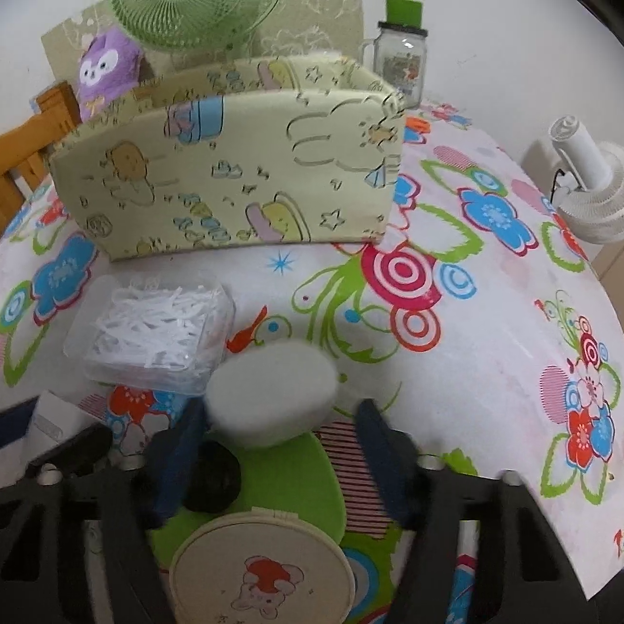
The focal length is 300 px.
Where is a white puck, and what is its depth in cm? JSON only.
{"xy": [273, 399], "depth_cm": 10.9}
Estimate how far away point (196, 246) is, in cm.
17.9
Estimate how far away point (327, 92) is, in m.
0.10
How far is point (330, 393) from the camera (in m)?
0.11
